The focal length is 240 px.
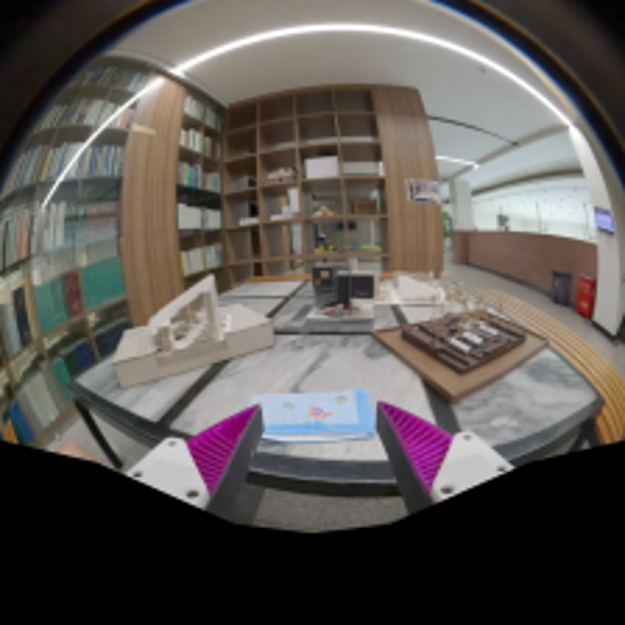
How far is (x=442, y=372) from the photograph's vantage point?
0.55 m

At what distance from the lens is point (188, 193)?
8.216ft

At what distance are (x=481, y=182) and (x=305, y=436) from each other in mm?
7983

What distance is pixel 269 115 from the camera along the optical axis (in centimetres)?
274.9

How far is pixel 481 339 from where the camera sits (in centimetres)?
61.0

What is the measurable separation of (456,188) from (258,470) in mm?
8098

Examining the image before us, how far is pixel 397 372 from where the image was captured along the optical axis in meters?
0.60

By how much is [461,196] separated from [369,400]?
7845 mm

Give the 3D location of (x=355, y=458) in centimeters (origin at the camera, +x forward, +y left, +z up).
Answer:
(34.8, -7.1, -24.4)

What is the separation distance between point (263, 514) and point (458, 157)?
7.76 m

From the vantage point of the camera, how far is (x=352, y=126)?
2744 mm

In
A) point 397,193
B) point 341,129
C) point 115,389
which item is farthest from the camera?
point 341,129

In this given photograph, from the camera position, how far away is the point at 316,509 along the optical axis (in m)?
0.80

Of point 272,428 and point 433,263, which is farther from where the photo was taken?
point 433,263

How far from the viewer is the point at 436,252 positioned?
107.99 inches

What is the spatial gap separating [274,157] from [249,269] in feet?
6.09

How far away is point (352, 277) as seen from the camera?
3.177 feet

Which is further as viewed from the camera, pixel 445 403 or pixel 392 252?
pixel 392 252

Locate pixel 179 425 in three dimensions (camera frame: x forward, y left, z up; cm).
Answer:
(42.4, 28.5, -24.3)

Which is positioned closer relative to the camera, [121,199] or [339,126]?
[121,199]

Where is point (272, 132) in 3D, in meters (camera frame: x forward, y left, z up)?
(2.902, 0.617, 2.708)

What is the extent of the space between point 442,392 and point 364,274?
589mm

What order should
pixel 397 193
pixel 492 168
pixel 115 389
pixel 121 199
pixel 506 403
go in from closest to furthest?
pixel 506 403 < pixel 115 389 < pixel 121 199 < pixel 397 193 < pixel 492 168
